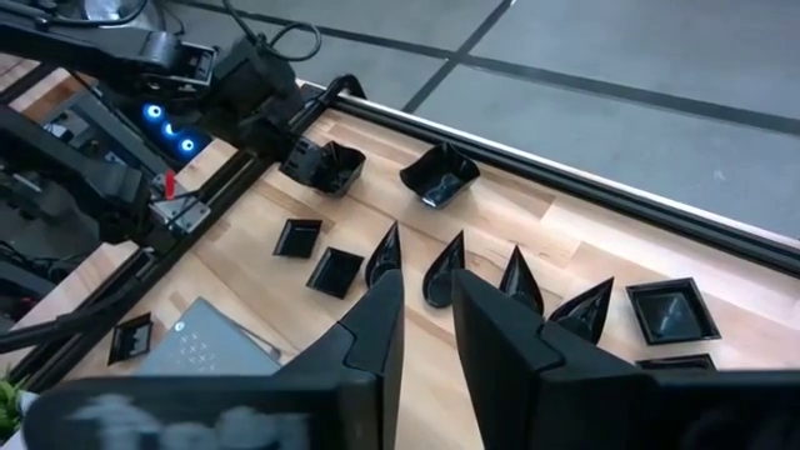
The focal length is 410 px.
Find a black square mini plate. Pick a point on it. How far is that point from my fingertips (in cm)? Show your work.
Where the fingertips would meet: pixel (436, 291), depth ≈ 10.9 cm
Black square mini plate: pixel (673, 316), depth ≈ 38.9 cm
Forward = object depth - fingertip depth = 38.9 - 10.9 = 28.0 cm
Right of the fingertips ≈ 25.7 cm
Down from the fingertips ≈ 7.3 cm
Distance = √(forward² + right² + down²) = √(28.0² + 25.7² + 7.3²) = 38.7 cm
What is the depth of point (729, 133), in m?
1.431
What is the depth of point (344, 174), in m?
0.614
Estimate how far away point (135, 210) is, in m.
0.555
